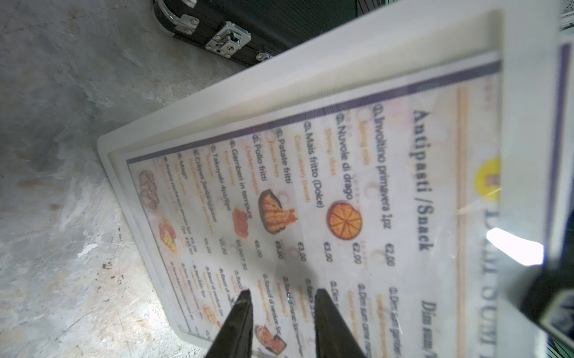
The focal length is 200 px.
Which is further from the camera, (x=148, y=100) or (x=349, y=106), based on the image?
(x=148, y=100)

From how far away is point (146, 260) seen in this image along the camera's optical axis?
0.16 m

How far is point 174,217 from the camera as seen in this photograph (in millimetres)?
131

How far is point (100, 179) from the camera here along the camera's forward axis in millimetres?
147

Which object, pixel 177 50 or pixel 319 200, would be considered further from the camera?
pixel 177 50

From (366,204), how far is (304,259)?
0.04 m

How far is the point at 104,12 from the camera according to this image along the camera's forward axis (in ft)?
0.49

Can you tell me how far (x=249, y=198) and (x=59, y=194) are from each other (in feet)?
0.44

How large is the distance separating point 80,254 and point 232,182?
127 millimetres

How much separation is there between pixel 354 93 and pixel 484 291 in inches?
3.17

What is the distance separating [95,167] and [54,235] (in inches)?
1.85

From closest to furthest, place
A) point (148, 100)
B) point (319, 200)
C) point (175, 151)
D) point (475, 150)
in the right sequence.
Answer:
point (475, 150) → point (319, 200) → point (175, 151) → point (148, 100)

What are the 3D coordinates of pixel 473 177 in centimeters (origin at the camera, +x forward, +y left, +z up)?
(6.6, -6.3, 0.2)

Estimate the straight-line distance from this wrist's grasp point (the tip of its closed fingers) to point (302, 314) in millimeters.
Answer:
18

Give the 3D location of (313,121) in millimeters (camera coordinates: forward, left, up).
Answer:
(81, -12, 23)

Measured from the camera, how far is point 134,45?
163 millimetres

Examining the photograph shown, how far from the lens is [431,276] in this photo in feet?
0.25

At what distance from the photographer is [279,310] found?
10.9 centimetres

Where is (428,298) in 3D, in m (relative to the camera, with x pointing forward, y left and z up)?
(0.077, -0.056, -0.042)

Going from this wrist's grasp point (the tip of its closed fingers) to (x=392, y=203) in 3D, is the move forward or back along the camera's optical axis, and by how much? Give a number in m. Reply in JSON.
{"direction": "back", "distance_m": 0.018}

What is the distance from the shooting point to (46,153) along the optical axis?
12.8 cm

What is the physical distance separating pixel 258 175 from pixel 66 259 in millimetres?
146

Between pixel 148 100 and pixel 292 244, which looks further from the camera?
pixel 148 100

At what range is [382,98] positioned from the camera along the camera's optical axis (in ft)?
0.23

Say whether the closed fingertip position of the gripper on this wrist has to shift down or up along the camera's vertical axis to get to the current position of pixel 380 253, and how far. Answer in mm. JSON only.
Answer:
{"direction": "up", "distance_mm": 24}

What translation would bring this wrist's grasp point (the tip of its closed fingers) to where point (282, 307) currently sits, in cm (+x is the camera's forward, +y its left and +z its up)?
(1.2, 0.0, -1.2)

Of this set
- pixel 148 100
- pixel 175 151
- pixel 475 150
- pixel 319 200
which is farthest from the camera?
pixel 148 100
